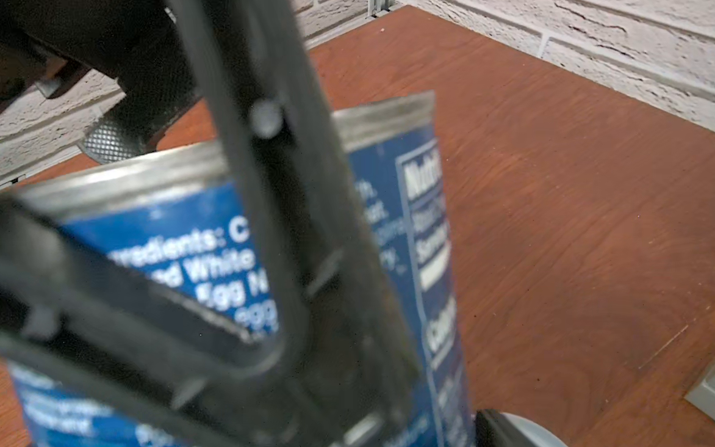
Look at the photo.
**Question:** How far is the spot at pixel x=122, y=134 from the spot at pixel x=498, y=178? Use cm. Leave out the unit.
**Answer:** 38.1

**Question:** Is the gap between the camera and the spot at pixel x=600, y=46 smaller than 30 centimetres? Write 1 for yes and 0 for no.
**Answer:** 0

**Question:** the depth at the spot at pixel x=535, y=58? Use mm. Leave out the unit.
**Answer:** 570

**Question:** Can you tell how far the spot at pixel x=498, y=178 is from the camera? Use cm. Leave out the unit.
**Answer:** 43.5

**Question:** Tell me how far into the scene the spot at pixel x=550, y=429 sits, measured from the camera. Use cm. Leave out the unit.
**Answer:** 29.4

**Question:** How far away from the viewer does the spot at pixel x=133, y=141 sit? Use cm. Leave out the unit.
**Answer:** 11.4

